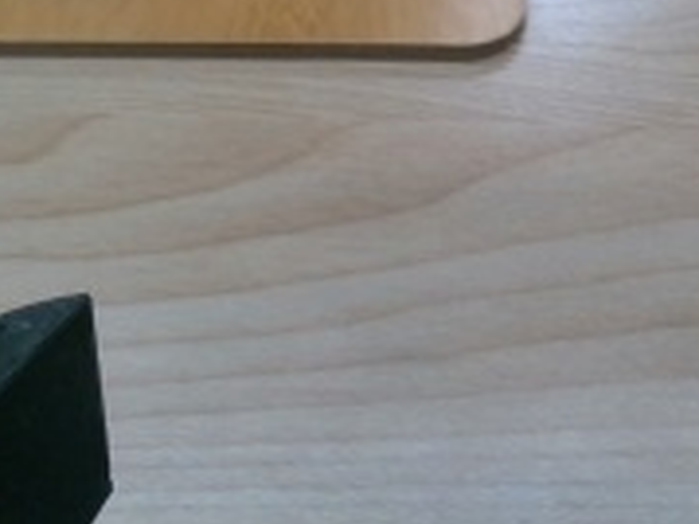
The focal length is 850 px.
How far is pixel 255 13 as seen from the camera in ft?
0.615

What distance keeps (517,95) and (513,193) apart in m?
0.025

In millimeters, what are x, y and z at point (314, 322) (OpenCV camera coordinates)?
(-6, 11, 147)

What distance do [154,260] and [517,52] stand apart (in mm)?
86

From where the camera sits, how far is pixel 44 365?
0.082m

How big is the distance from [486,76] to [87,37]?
0.283 ft

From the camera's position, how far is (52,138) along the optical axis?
0.580 ft

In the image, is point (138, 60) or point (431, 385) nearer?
point (431, 385)

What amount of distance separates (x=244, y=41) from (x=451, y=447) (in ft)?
0.325

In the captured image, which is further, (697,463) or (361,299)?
(361,299)

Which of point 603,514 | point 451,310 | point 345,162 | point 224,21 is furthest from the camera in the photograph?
point 224,21

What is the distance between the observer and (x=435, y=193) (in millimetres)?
161

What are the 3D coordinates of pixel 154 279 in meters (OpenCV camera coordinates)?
(-0.035, 0.003, 0.155)

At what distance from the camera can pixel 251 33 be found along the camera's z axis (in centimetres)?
18.4

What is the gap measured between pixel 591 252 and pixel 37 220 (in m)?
0.104

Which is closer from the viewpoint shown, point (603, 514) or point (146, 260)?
point (603, 514)

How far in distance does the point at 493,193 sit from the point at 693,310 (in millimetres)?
42

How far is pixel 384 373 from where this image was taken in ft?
0.461

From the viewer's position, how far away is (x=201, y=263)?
15.6 cm

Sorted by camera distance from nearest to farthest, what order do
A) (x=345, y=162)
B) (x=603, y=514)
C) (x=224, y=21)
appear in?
(x=603, y=514), (x=345, y=162), (x=224, y=21)

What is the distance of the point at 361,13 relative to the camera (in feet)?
0.606

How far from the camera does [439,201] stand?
0.159m

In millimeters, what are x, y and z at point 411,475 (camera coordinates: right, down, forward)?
(10, 33, 130)
